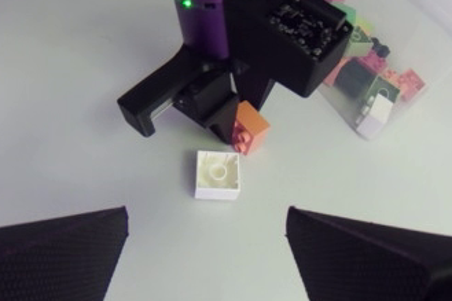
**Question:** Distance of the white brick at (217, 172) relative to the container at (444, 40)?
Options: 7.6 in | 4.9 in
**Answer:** 7.6 in

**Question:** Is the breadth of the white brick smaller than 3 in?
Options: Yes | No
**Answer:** Yes

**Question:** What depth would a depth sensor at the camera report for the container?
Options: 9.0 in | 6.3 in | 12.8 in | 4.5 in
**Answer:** 6.3 in

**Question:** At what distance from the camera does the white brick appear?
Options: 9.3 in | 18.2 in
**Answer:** 9.3 in

